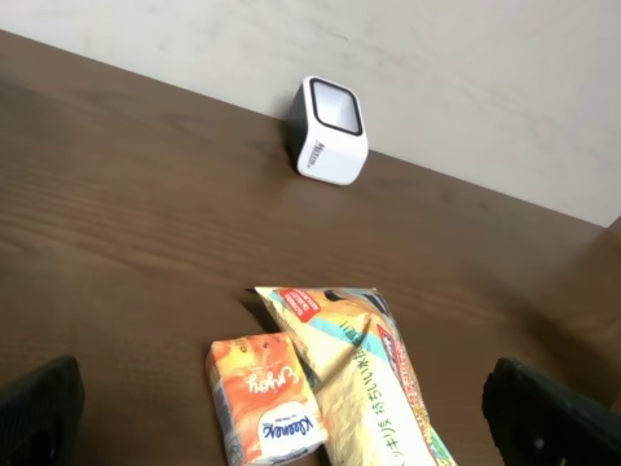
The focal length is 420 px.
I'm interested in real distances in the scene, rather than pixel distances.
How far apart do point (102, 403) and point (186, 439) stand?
0.050 m

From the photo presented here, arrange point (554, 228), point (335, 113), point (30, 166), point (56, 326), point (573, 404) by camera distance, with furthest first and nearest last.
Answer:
point (554, 228)
point (335, 113)
point (30, 166)
point (56, 326)
point (573, 404)

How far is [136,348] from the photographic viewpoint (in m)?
0.252

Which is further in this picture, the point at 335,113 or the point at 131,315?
the point at 335,113

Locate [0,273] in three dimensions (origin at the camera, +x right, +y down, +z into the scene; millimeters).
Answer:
(-191, 25, 244)

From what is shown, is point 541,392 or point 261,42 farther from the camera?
point 261,42

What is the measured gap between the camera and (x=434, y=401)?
0.339m

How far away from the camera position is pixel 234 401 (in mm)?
232

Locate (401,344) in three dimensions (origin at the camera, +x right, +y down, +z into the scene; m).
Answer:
(0.059, 0.073, 0.280)

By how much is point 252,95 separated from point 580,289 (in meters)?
0.558

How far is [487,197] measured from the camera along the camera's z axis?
774mm

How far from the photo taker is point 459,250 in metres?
0.560

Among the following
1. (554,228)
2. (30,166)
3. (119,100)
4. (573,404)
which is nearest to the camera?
(573,404)

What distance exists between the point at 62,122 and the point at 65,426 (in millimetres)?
375

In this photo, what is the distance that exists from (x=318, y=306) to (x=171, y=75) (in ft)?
1.331

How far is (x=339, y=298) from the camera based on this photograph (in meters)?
0.299

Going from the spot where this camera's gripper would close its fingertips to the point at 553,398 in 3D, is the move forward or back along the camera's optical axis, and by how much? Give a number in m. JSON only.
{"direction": "back", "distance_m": 0.020}

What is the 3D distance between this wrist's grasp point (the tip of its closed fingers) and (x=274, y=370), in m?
0.164

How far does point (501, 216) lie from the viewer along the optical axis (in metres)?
0.730

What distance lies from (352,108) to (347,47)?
0.319 feet

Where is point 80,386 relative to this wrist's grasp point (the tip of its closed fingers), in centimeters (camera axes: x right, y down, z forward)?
(-4.7, 0.3, 0.1)

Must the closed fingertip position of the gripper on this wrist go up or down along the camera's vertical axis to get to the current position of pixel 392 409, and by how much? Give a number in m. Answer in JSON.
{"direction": "down", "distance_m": 0.062}

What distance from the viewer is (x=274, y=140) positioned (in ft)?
1.823

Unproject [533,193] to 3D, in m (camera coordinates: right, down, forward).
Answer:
(0.428, -0.076, 0.837)

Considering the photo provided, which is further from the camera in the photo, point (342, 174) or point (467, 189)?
point (467, 189)

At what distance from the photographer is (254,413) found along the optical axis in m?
0.230

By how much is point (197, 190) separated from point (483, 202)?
0.535 m
